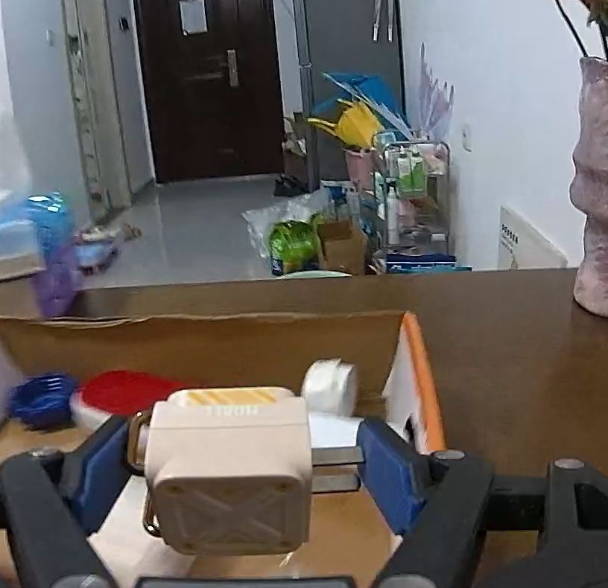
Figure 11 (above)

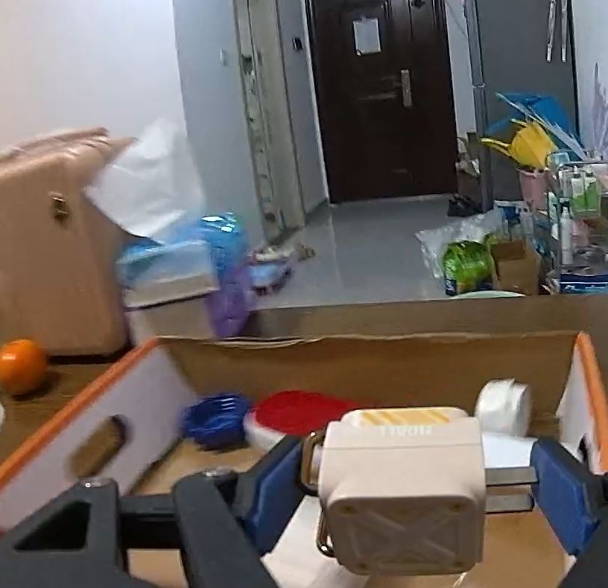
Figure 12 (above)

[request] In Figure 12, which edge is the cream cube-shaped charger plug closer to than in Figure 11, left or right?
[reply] right
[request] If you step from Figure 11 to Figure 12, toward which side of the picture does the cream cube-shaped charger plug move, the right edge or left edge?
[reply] right edge
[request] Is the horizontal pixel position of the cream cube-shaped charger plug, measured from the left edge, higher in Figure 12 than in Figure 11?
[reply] yes
